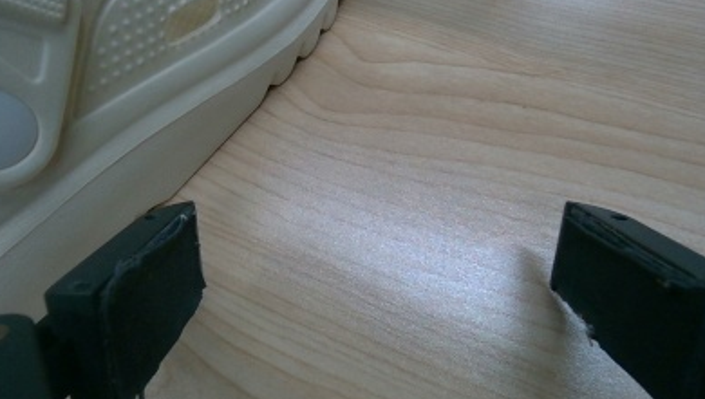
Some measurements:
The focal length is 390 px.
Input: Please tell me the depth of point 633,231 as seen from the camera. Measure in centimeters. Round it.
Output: 7 cm
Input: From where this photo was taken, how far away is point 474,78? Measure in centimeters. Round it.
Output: 13 cm
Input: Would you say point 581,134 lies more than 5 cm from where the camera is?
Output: yep
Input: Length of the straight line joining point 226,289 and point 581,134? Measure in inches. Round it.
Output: 5 in
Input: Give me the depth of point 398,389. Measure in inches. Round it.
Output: 4 in
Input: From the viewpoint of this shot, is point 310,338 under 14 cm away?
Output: yep
